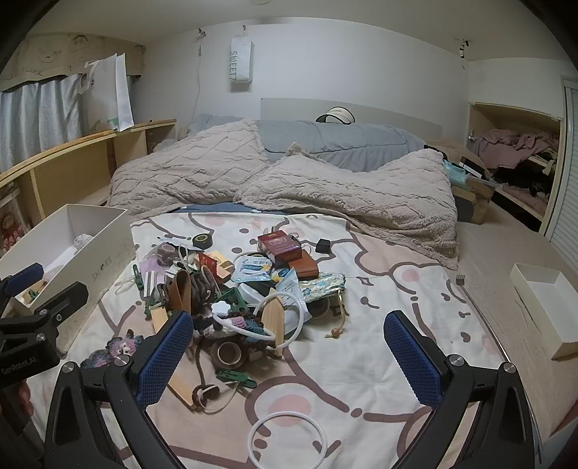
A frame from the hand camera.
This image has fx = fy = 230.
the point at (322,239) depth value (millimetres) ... 490
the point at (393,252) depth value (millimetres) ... 479
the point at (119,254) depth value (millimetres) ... 376
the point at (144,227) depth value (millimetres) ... 557
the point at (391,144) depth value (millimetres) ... 902
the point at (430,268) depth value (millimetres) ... 428
